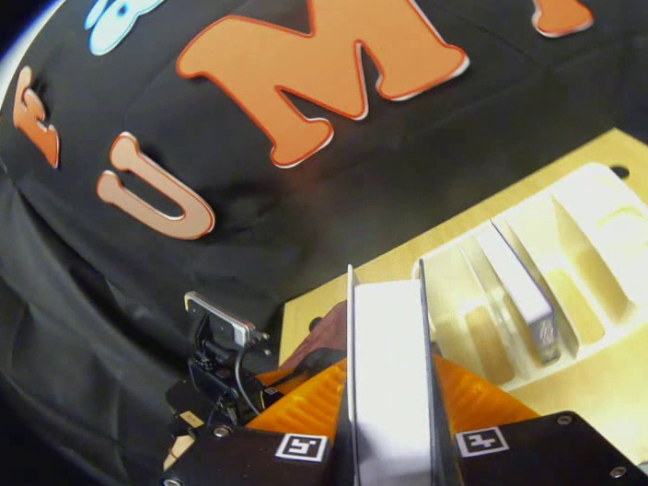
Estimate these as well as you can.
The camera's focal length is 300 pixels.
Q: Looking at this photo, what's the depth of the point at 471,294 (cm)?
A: 48.6
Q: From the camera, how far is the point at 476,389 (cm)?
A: 9.2
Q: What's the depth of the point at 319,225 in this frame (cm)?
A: 62.2
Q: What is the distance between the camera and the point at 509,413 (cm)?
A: 7.3
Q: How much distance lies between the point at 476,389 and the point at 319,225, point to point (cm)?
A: 54.4
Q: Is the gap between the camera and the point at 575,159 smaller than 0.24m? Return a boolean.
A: False
